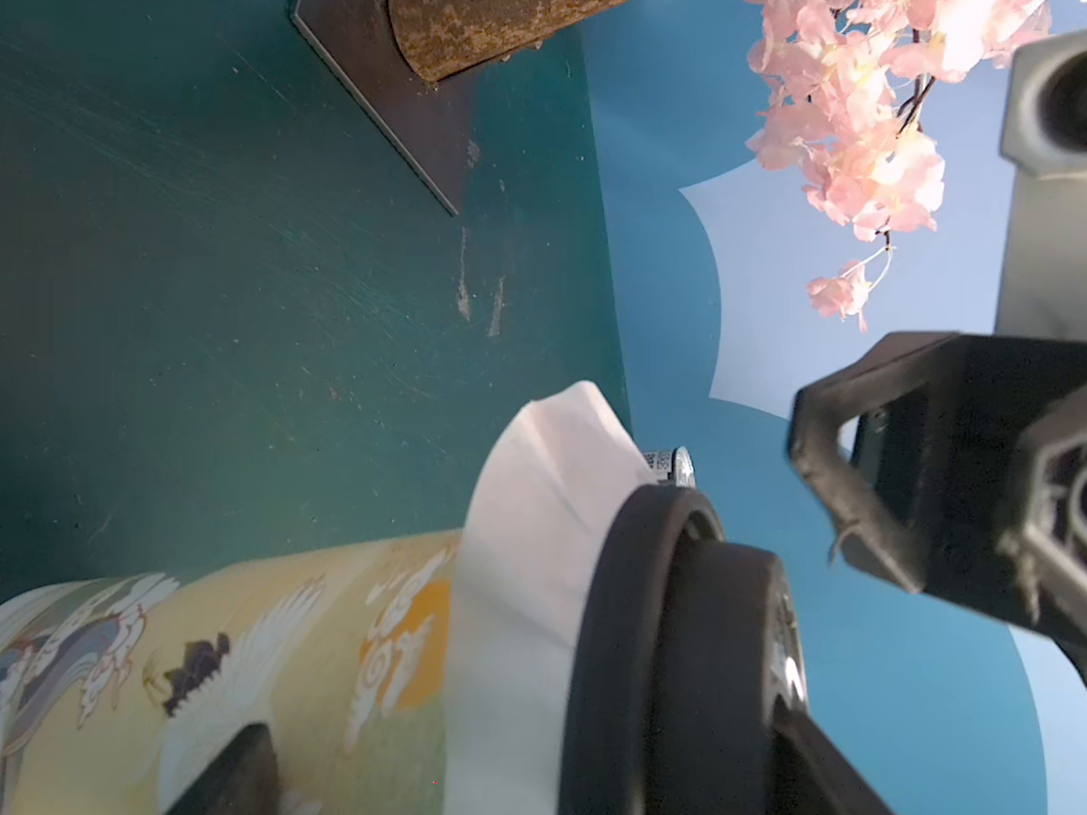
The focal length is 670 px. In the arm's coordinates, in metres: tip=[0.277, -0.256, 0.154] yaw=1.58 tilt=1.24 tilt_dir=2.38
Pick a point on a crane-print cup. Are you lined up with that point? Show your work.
Crane-print cup: pixel (104, 683)
Spot straight below the gripper: (127, 658)
Offset right in the picture ≈ -0.003 m
Offset up in the picture ≈ -0.003 m
Picture right, in the arm's axes = (cos(yaw), sin(yaw)) = (cos(1.58), sin(1.58)) = (-0.009, 1.000)
Picture up, in the arm's axes = (-sin(yaw), cos(yaw)) = (-1.000, -0.009)
Move = offset right × picture right + offset up × picture up = -0.003 × (-0.009, 1.000) + (-0.003) × (-1.000, -0.009) = (0.003, -0.003) m
New position = tip + move = (0.277, -0.256) + (0.003, -0.003) = (0.280, -0.259) m
Length of the move = √(0.003² + (-0.003)²) = 0.004 m
Lined up (within 0.02 m)? 0.004 < 0.02, so yes
